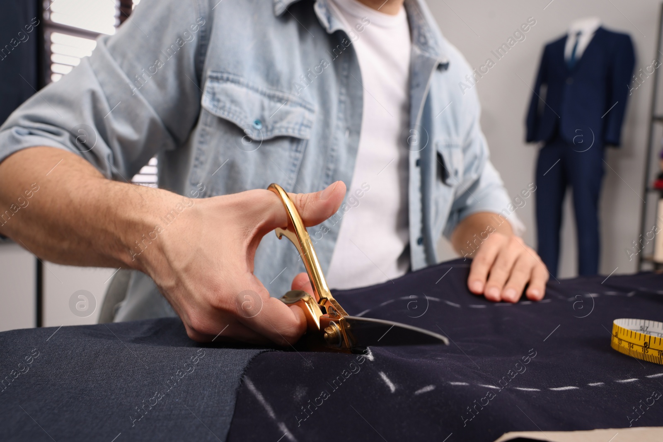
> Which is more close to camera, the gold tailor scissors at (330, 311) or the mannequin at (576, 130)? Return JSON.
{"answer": "gold tailor scissors"}
